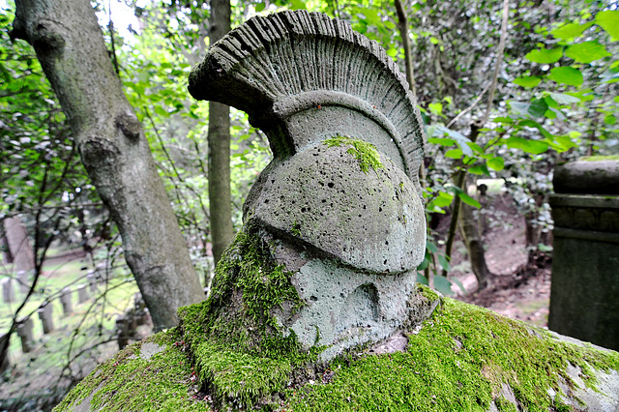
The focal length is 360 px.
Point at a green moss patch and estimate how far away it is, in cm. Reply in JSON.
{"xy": [358, 152], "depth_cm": 56.9}
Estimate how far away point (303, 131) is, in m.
0.57
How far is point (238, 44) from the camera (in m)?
0.50
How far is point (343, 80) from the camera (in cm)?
60.3
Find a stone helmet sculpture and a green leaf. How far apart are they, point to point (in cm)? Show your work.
Stone helmet sculpture: at (328, 159), depth ≈ 54.9 cm
Green leaf: at (587, 51), depth ≈ 66.2 cm
Gap across the image ≈ 52.1 cm
Depth gap = 66.2 − 54.9 = 11.3 cm
Distance = √(gap across the image² + depth gap²) = √(52.1² + 11.3²) = 53.3 cm
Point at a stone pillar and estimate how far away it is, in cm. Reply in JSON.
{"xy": [587, 252], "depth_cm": 102.7}
